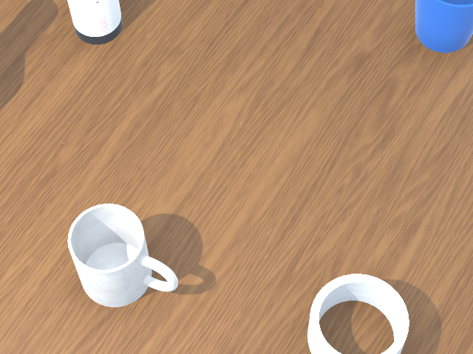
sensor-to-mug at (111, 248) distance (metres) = 1.08
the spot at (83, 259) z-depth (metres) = 1.06
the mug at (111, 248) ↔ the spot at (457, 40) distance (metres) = 0.44
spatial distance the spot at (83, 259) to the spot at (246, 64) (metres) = 0.30
